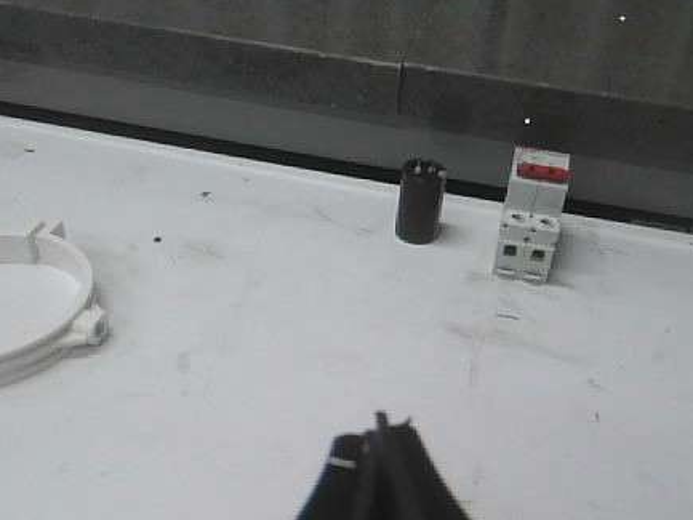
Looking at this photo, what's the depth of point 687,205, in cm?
Approx. 56.3 cm
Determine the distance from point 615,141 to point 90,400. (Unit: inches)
Approx. 14.5 in
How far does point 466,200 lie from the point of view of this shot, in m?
Approx. 0.585 m
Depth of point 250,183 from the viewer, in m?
Approx. 0.588 m
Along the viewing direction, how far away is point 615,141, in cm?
Approx. 53.2 cm
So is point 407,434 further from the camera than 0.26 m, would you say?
No
